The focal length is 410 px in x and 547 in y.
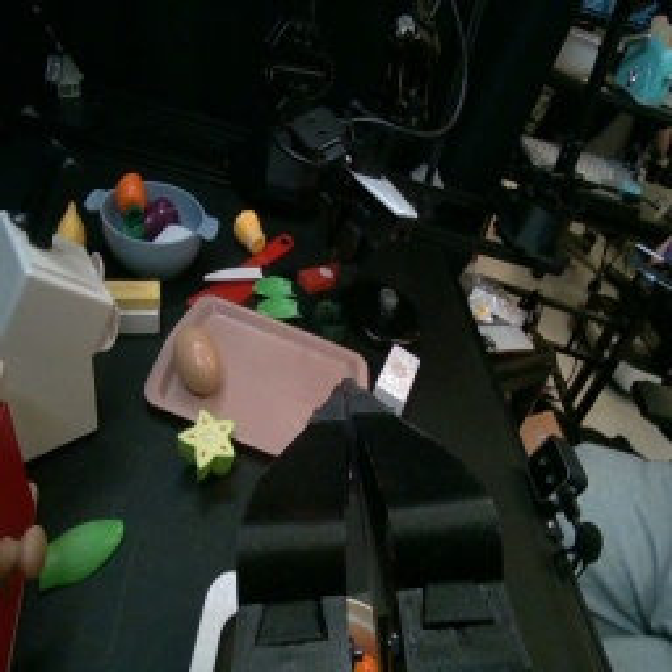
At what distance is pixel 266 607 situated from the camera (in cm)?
7.0

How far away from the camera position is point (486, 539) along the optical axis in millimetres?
71

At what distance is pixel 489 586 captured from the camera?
71 mm

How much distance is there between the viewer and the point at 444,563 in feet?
0.23
